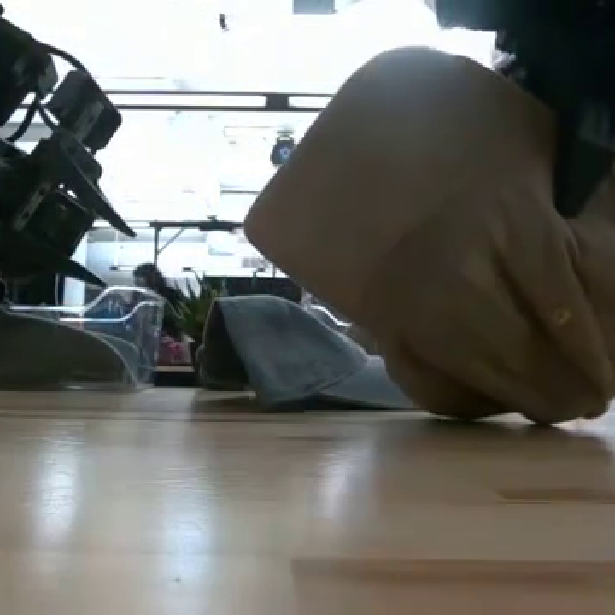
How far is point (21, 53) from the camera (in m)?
0.411
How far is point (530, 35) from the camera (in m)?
0.295
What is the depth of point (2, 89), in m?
0.411
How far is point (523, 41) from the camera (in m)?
0.301
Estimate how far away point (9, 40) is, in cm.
40.5
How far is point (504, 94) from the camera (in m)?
0.300
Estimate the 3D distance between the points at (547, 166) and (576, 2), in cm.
7.7
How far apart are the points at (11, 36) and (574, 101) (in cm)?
37.0
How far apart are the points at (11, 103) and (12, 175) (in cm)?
7.7
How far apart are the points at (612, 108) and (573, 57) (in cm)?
3.6
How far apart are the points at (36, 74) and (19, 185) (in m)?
0.113
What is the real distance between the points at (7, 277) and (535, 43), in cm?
36.7
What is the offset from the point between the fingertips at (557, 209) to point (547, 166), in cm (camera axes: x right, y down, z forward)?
-0.4, -2.2, 0.2
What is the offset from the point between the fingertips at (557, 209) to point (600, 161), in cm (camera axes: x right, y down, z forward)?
1.8, -2.2, -0.5
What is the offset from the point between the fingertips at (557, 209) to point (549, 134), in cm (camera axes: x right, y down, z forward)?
0.0, -4.0, 0.8
